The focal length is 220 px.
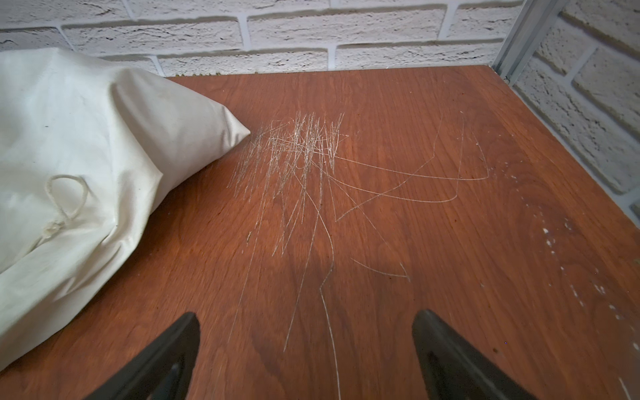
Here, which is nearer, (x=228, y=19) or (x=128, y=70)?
(x=128, y=70)

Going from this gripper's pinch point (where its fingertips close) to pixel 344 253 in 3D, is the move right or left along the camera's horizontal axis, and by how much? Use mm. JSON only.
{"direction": "right", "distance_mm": 29}

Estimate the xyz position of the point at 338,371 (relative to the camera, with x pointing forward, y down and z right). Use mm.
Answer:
(140, 102, 19)

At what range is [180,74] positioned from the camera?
41.7 cm

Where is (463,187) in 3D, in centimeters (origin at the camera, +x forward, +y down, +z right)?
(21.7, -0.8, 15.0)

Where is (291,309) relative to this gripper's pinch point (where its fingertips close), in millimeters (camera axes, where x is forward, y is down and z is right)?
(67, 26, -13)

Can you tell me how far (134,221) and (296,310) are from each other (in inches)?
5.36

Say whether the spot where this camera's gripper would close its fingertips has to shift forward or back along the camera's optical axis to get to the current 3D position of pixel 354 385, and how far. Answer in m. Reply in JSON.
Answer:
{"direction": "forward", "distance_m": 0.040}

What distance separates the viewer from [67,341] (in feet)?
0.53

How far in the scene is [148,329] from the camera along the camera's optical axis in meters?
0.16

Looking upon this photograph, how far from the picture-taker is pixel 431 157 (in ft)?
0.79

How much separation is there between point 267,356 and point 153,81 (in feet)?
0.71

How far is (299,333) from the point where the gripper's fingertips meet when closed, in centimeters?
6.9

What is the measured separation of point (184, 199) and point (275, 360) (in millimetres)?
165

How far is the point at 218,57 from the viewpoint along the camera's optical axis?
0.39 metres

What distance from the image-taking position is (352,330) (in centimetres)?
15.3

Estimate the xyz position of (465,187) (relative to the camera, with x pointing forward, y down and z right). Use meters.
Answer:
(0.217, -0.008, 0.152)

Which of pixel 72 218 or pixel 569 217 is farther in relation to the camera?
pixel 569 217

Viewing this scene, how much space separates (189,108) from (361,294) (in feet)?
0.68

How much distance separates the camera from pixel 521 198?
20.7 cm

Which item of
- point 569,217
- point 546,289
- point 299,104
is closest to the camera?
point 546,289

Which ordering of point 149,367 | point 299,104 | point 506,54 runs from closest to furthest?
1. point 149,367
2. point 299,104
3. point 506,54

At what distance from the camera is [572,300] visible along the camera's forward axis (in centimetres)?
15.6

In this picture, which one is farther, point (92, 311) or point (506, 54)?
point (506, 54)

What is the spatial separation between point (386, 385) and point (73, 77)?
0.947 ft

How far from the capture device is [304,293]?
16.8 cm
